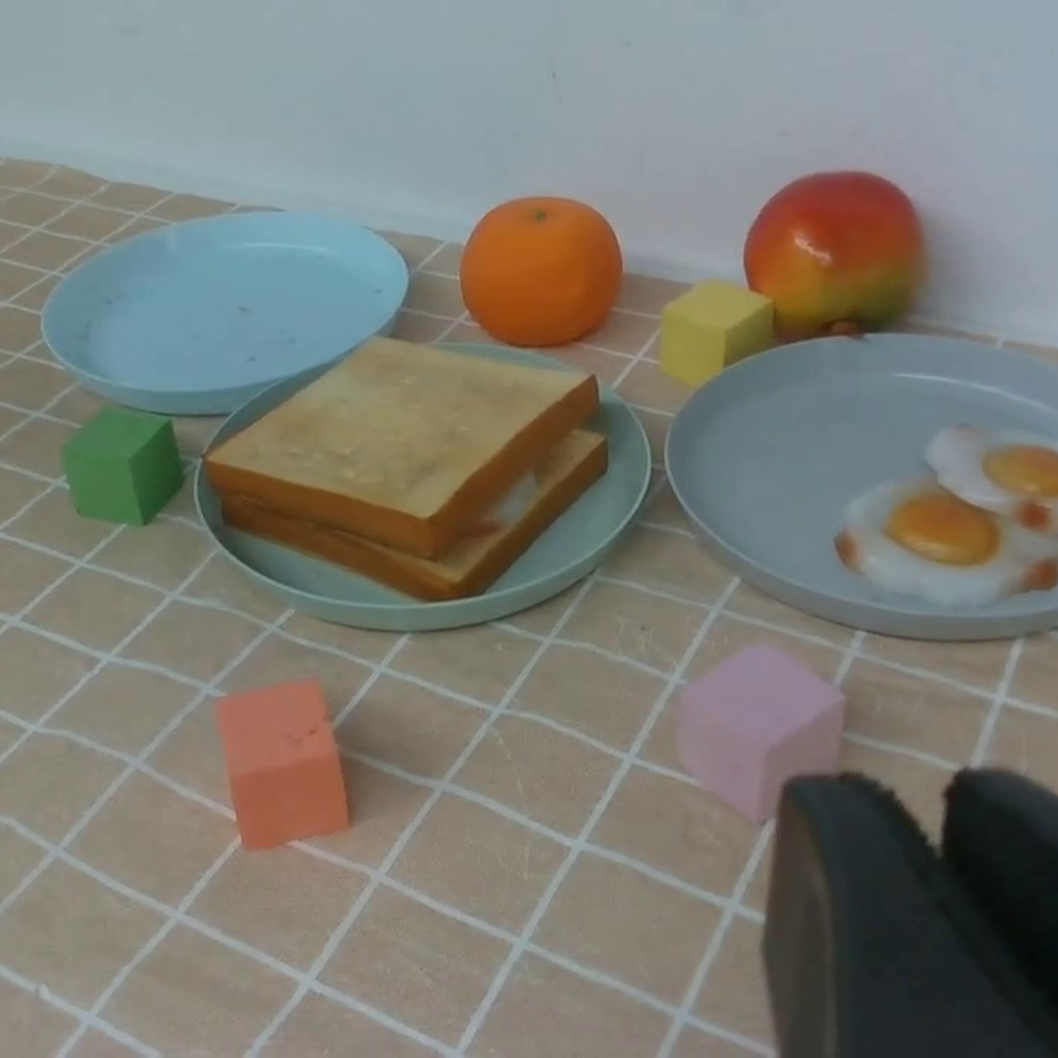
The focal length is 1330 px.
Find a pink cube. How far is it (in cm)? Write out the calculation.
Location: (757, 726)
Endpoints: (692, 776), (823, 679)
Size in pixels = √((823 - 692)² + (776 - 679)²) = 163 px
Actual size ≈ 5.0 cm
Depth = focal length × actual size / size in pixels = 1330 × 5.0 / 163 = 40.8 cm
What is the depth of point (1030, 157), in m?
0.580
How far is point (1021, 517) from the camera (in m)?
0.491
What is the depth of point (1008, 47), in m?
0.562
